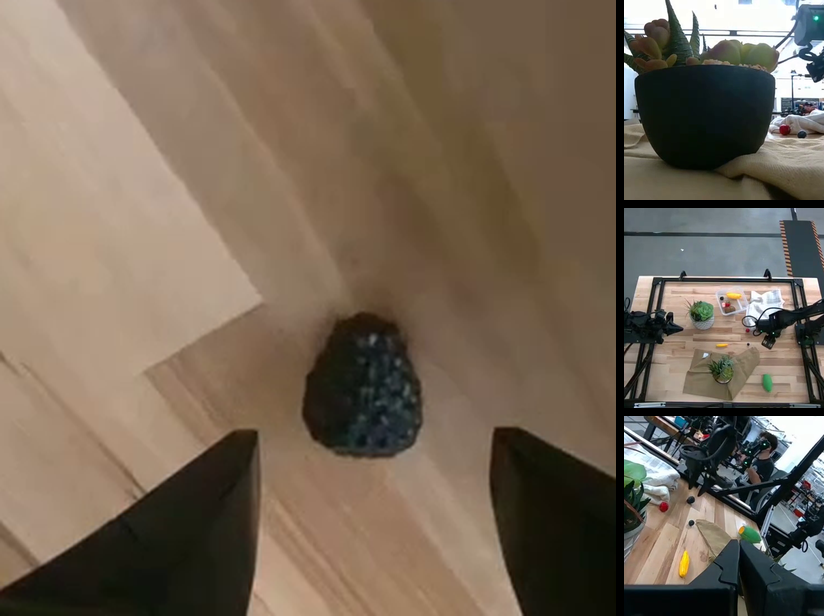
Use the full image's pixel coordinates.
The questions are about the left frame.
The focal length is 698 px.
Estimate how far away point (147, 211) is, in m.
0.138
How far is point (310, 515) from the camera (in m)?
0.171
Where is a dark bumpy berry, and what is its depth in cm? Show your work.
Pixel: (366, 387)
Edge pixels: (362, 312), (362, 458)
Apparent span = 458 − 312 = 146 px
True span ≈ 2.8 cm
Distance from the camera = focal length × true span / apparent span = 698 × 2.8 / 146 = 13.4 cm
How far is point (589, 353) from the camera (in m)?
0.147
